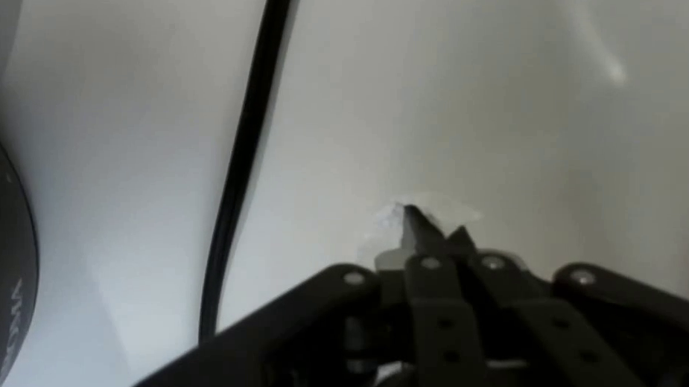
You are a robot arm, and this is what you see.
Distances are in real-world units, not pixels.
Point (605, 155) lies at a distance from point (137, 113) of about 0.163 metres.
Point (137, 113) has a depth from the camera of 0.179 metres.
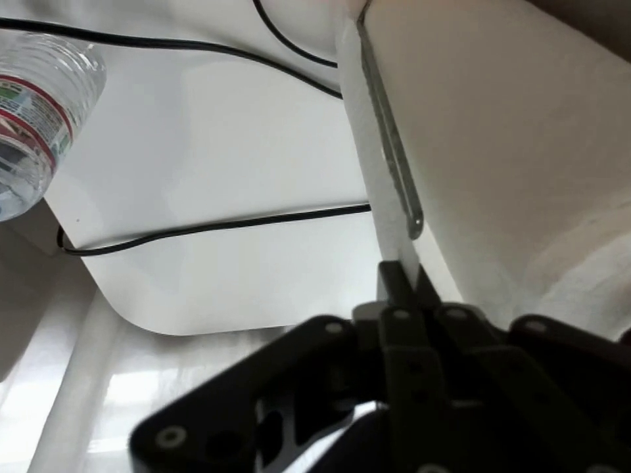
Point (89, 71) lies at a distance from point (405, 284) of about 0.324 metres.
Point (405, 284) has a depth from the camera of 0.147 metres.
